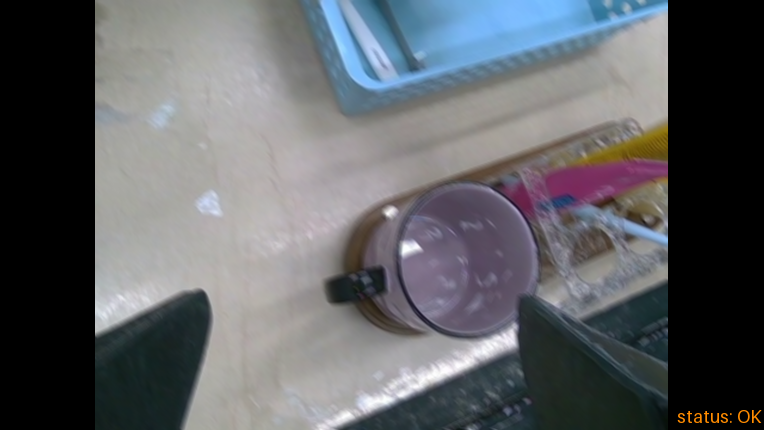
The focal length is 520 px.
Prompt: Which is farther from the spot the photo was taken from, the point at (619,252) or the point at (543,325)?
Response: point at (619,252)

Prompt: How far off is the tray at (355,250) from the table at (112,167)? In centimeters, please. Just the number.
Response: 17.3

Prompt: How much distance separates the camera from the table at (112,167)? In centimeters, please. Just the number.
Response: 34.6

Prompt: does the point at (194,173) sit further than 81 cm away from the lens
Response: no

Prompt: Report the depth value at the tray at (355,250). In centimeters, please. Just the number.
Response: 36.0

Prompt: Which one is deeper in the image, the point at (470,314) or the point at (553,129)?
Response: point at (553,129)

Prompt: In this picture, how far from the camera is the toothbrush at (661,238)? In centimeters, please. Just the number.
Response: 32.9

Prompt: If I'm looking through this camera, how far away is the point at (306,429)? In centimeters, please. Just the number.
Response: 36.0

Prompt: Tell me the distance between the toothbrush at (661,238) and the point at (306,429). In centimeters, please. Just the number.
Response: 27.2

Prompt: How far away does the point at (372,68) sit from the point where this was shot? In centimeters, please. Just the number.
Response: 40.4

